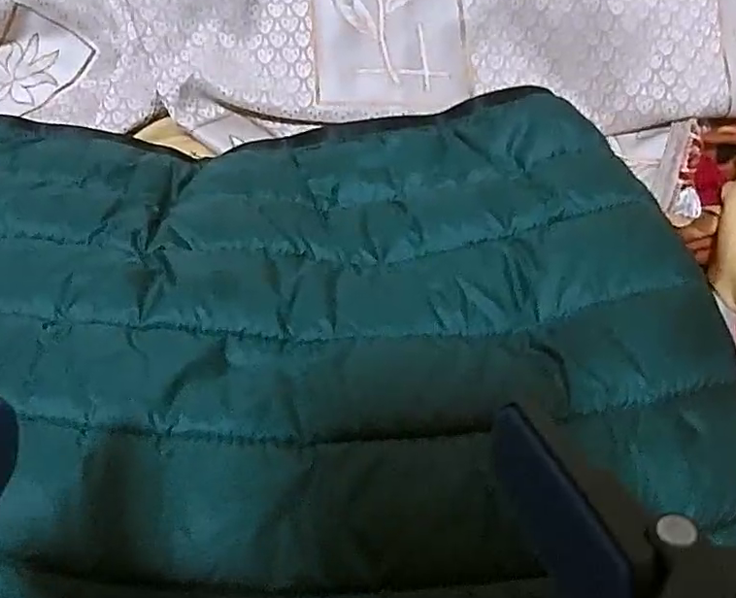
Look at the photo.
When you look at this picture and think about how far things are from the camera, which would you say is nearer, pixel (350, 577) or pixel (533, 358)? Pixel (350, 577) sits closer.
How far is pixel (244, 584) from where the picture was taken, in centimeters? Somewhere near 13.4 cm.
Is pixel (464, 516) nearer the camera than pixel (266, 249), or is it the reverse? Looks like pixel (464, 516).
